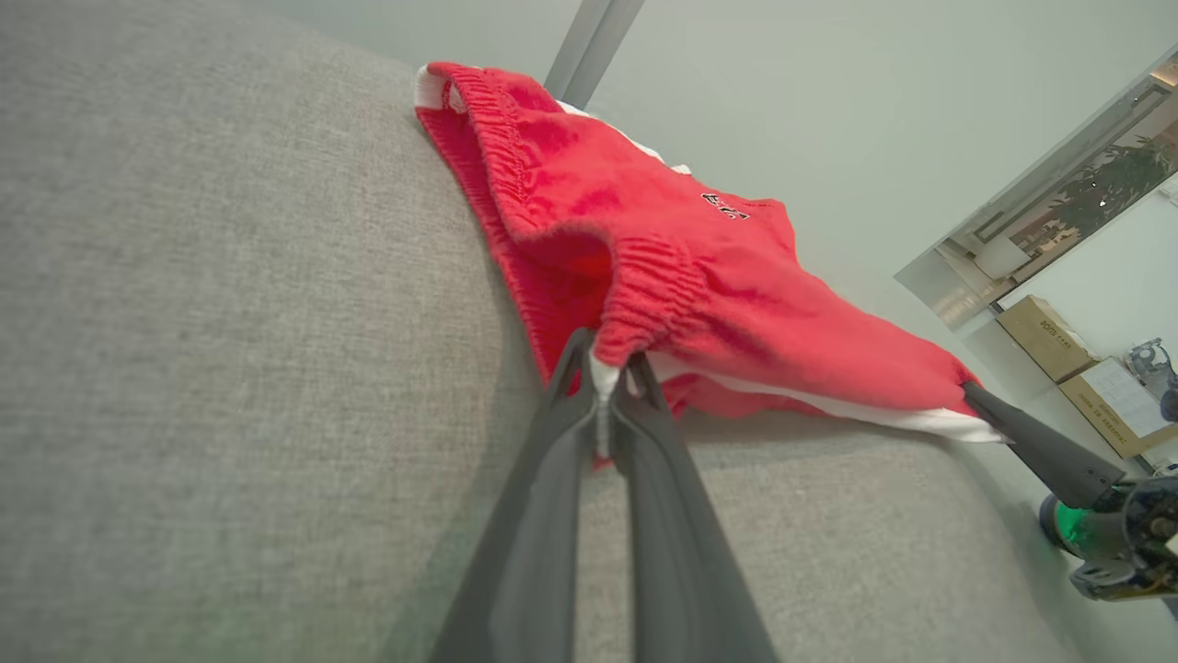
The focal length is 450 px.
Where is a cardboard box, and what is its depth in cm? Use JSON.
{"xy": [1033, 323], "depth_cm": 258.8}
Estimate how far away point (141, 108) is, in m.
0.117
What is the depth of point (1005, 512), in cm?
24.4
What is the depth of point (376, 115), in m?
0.172
